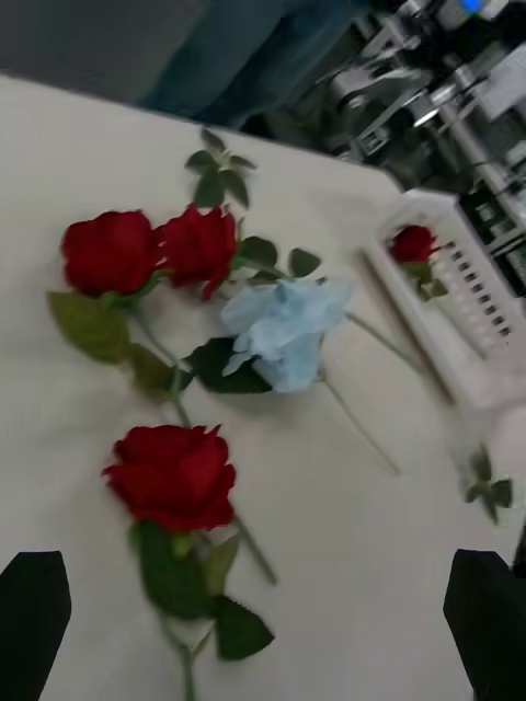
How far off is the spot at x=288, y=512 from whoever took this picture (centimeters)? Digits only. 37.8
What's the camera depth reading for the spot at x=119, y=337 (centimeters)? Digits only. 31.7
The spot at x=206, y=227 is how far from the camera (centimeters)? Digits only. 36.9
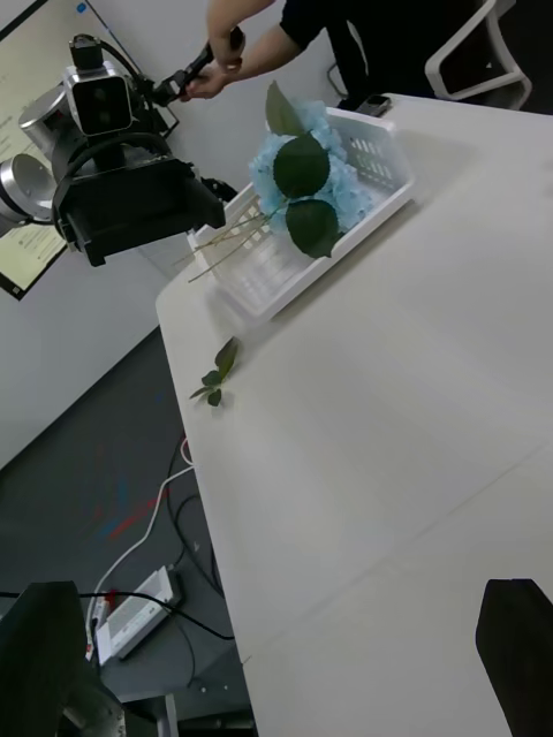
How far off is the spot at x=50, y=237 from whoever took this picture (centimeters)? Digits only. 193.2
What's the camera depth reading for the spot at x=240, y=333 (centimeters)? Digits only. 81.9
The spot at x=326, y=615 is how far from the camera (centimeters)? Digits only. 43.9
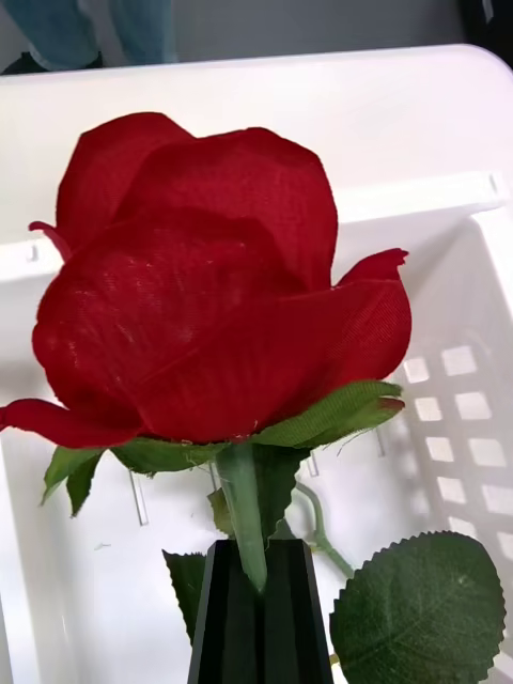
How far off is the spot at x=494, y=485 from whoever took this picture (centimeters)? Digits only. 22.6
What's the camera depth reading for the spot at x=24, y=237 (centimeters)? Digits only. 27.3
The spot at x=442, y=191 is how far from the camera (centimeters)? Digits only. 18.8
